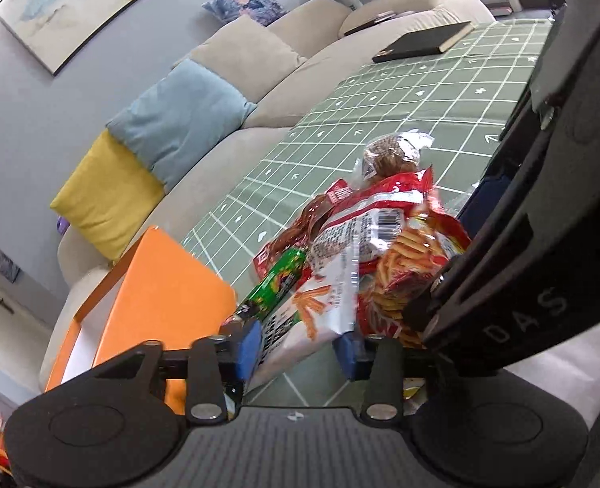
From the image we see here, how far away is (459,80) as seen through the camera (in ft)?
1.00

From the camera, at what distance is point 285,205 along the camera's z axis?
0.37m

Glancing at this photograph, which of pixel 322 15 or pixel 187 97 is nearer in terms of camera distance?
pixel 187 97

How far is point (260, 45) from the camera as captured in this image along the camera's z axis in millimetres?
1035

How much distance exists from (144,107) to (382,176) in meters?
1.03

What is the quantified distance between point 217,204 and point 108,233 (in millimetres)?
681

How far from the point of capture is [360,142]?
1.171ft

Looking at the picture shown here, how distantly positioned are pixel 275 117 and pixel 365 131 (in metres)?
0.46

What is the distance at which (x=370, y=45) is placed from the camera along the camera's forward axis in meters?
0.70

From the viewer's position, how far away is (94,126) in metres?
1.07

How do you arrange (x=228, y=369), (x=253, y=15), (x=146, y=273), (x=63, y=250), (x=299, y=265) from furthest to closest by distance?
(x=253, y=15), (x=63, y=250), (x=299, y=265), (x=146, y=273), (x=228, y=369)

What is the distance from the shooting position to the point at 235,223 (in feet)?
1.43

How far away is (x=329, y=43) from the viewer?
120.4 cm

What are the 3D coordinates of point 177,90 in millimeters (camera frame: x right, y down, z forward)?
(-447, -568, 929)

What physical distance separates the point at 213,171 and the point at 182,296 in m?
0.54

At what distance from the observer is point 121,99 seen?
43.08 inches

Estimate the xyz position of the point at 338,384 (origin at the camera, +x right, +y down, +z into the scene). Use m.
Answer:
(0.024, 0.087, 0.170)

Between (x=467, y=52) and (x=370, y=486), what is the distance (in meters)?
0.52

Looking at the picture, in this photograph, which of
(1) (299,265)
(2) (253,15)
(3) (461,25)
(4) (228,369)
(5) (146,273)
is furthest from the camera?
(2) (253,15)

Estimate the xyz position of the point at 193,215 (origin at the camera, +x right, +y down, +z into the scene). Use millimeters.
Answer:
(-227, -62, 612)

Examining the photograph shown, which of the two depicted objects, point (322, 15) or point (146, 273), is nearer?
point (146, 273)

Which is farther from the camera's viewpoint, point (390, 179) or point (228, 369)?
point (390, 179)

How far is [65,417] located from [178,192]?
2.793ft
